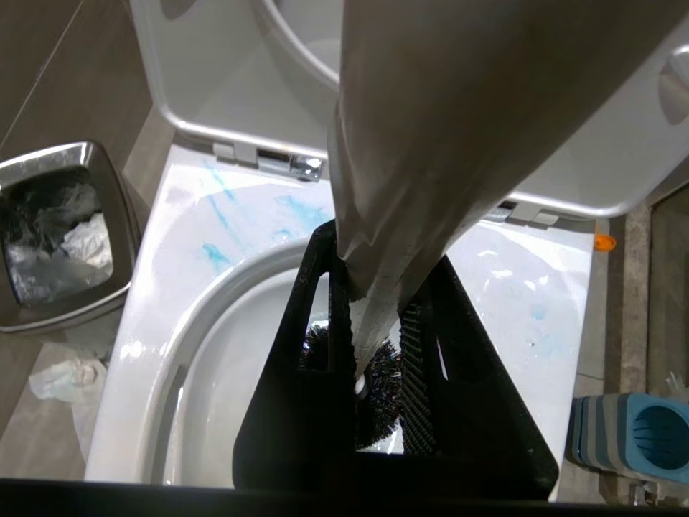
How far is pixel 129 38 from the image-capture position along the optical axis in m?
0.789

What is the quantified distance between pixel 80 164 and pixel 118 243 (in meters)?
0.124

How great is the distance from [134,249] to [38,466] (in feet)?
1.433

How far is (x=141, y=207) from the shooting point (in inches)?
25.93

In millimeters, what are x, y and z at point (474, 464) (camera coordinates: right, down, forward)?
(19, 30, 69)

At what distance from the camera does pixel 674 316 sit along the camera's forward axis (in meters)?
0.822

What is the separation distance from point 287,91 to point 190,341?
225 mm

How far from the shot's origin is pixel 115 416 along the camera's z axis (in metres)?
0.355

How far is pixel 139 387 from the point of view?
1.194ft

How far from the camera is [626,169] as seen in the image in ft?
1.138

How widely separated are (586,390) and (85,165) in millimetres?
836

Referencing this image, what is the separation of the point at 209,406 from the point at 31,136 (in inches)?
18.65

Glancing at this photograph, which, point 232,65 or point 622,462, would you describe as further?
point 622,462

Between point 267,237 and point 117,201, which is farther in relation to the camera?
point 117,201

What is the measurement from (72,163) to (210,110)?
11.61 inches

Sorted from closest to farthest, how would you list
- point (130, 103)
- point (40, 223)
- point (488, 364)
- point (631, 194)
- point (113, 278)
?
1. point (488, 364)
2. point (631, 194)
3. point (113, 278)
4. point (40, 223)
5. point (130, 103)

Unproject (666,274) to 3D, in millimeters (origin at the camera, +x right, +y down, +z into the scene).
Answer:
(579, 29, 845)

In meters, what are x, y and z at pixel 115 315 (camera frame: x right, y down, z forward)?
(-0.273, 0.068, 0.538)

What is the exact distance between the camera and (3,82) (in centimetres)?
56.2

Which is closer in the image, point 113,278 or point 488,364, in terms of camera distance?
point 488,364

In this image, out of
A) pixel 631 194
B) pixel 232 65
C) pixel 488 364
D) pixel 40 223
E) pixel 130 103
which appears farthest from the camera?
pixel 130 103

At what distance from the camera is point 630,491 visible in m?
0.708

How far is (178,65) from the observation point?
13.30 inches
